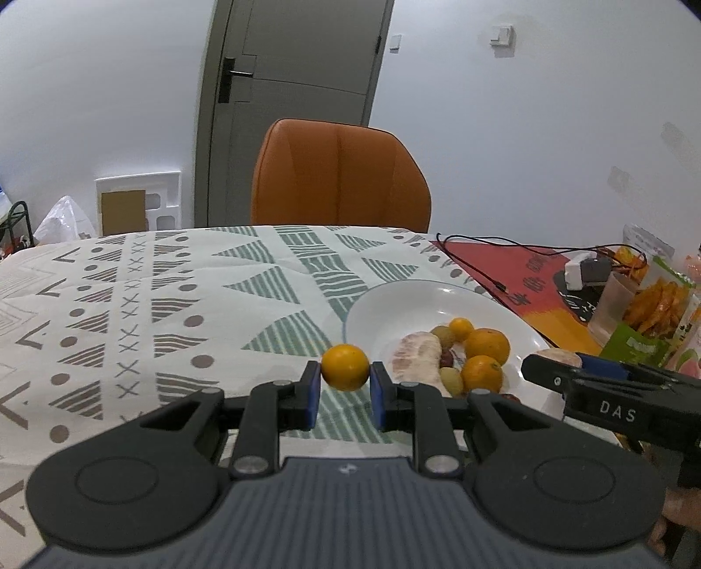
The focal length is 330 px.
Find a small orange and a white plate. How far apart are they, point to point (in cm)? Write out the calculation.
Small orange: at (345, 367), depth ≈ 14.3 cm
White plate: at (394, 302), depth ≈ 31.1 cm
Offset in the image plane ≈ 5.2 cm
Depth offset = 31.1 - 14.3 = 16.8 cm
Distance = sqrt(offset in the image plane^2 + depth offset^2) = sqrt(5.2^2 + 16.8^2) = 17.6 cm
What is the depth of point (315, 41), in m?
1.250
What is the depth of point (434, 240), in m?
0.578
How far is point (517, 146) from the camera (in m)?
0.833
